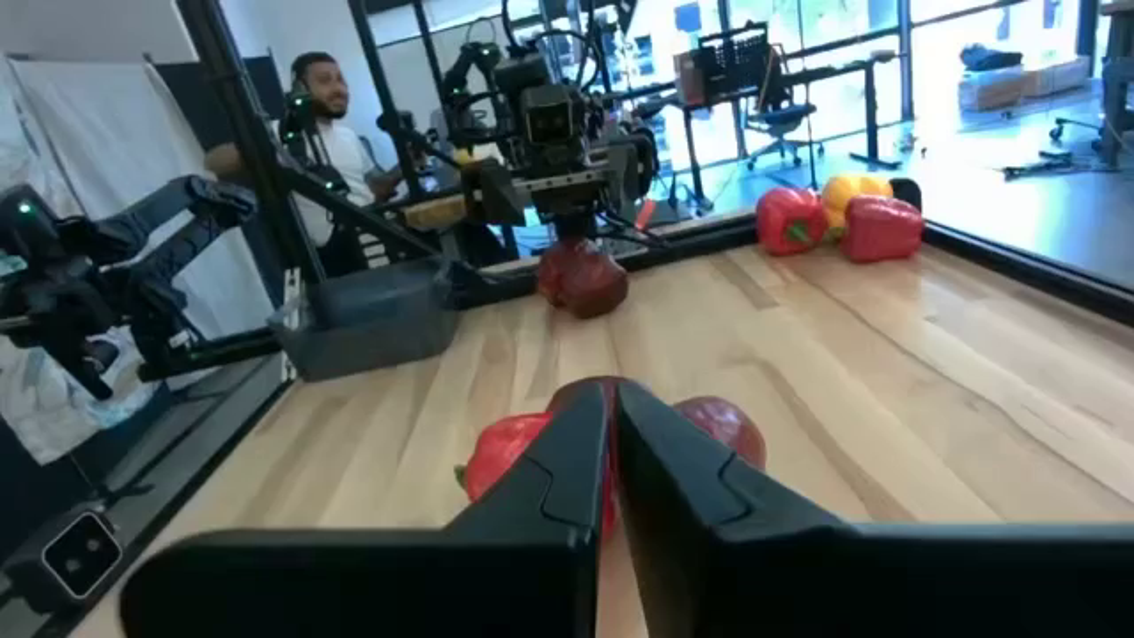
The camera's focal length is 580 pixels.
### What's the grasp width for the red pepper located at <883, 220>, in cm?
7.4cm

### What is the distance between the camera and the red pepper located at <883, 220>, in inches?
23.4in

